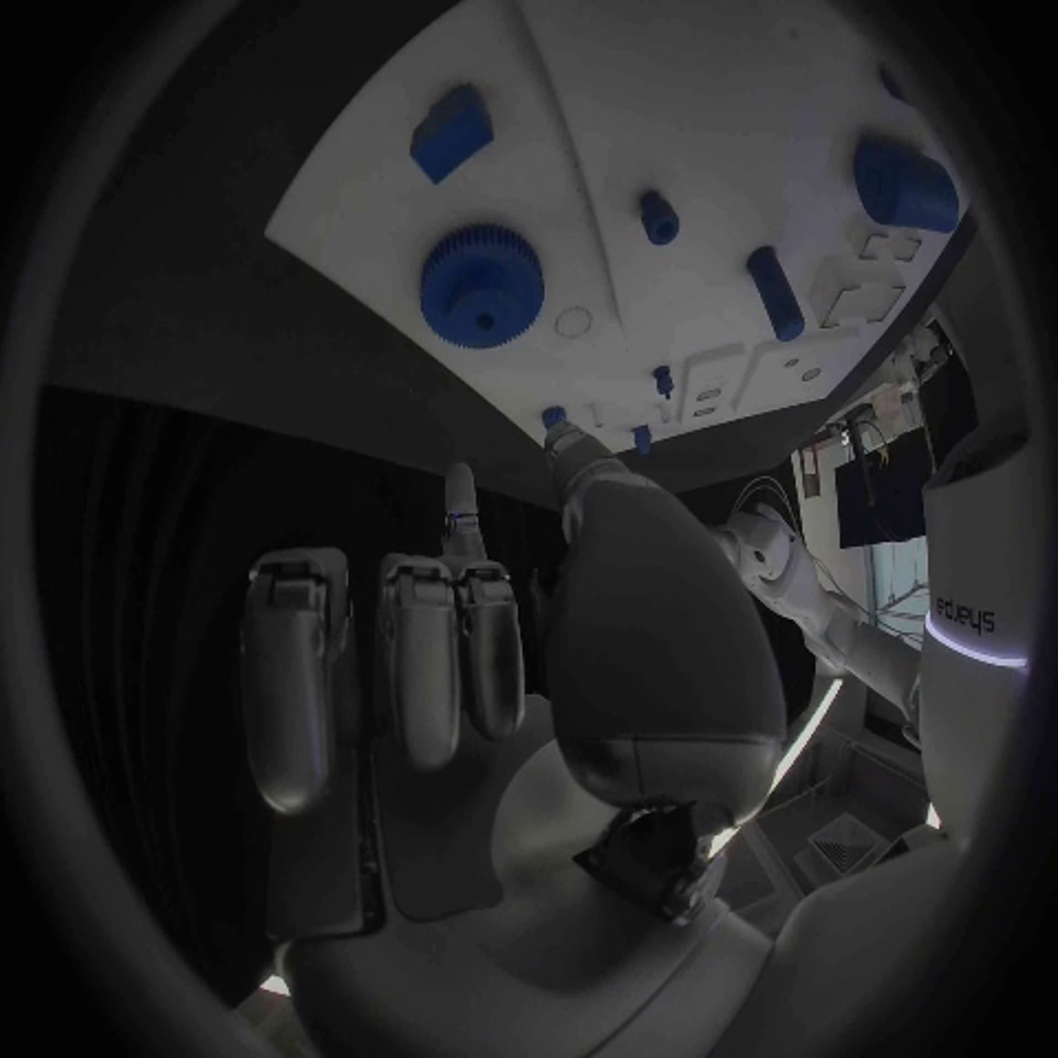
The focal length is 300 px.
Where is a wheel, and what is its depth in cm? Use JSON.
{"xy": [481, 285], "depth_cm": 11.0}
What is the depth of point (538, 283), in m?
0.12
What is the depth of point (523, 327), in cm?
13.9
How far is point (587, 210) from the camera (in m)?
0.10
